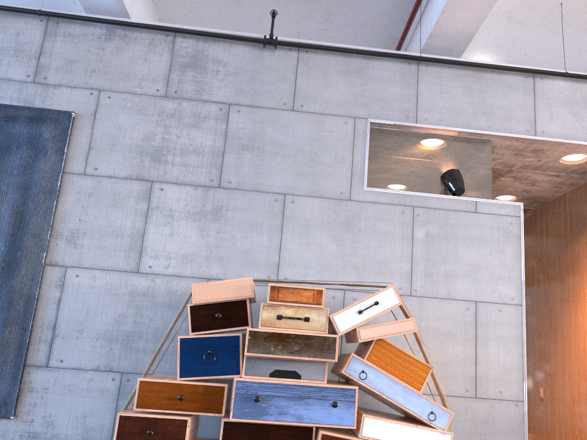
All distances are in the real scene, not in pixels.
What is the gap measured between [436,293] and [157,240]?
2.10 meters

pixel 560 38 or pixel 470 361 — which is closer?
pixel 470 361

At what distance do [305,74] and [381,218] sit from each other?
4.39 ft

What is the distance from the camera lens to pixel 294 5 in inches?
185

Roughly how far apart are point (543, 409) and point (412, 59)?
13.0 feet

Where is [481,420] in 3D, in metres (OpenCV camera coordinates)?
(1.19, 1.36, 3.63)

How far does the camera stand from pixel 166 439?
280cm

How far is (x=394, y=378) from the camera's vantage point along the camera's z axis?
9.62ft

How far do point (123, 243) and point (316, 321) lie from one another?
1651 millimetres

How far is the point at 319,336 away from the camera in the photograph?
9.50 feet

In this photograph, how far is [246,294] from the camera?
9.78ft

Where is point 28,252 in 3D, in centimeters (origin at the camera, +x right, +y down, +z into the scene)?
(-202, 15, 358)

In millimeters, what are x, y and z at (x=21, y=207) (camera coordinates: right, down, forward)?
(-2113, -173, 3652)

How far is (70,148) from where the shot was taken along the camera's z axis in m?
3.82

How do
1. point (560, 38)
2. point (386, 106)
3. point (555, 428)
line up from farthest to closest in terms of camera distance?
1. point (555, 428)
2. point (560, 38)
3. point (386, 106)

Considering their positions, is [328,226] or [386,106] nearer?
[328,226]

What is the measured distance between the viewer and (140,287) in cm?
364

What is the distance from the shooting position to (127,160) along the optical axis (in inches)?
151

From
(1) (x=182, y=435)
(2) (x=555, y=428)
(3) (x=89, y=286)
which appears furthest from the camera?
(2) (x=555, y=428)

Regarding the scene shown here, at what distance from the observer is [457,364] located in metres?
3.71

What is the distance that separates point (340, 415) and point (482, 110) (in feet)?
8.96

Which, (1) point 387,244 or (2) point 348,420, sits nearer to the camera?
(2) point 348,420

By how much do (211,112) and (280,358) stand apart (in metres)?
2.06
